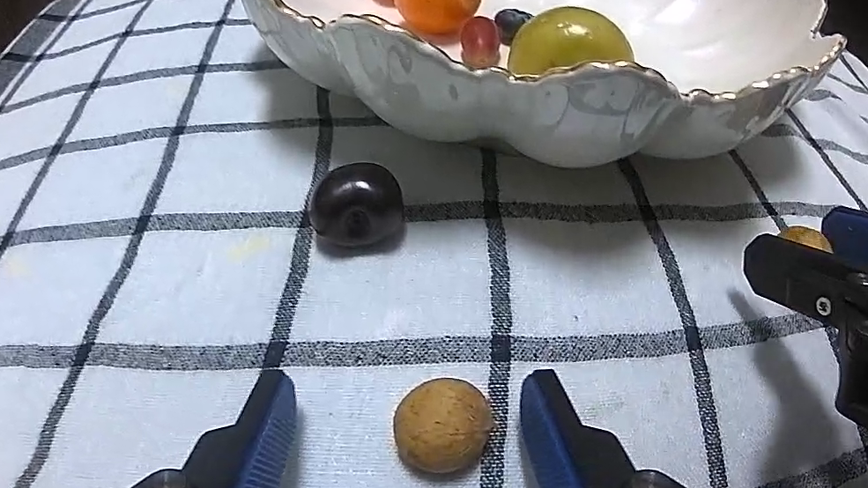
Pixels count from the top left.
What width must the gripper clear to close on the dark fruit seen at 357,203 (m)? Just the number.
0.028
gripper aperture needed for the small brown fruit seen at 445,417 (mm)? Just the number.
22
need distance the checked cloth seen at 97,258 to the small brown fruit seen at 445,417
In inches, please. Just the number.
5.1
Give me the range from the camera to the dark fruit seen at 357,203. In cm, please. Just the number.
15.8
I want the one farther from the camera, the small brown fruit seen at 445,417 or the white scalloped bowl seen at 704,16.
white scalloped bowl
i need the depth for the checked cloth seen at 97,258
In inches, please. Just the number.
6.4
